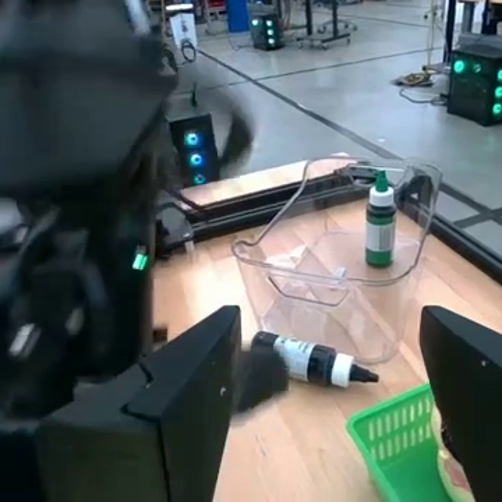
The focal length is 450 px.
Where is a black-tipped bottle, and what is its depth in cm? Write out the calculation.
Location: (310, 361)
Opposite edges: (309, 383), (319, 345)
Apparent size = √((319 − 309)² + (383 − 345)²) = 39 px
Actual size ≈ 3.5 cm
Depth = focal length × actual size / apparent size = 450 × 3.5 / 39 = 40.4 cm
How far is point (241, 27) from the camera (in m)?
6.340
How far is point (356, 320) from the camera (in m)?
0.403
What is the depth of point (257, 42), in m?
6.123
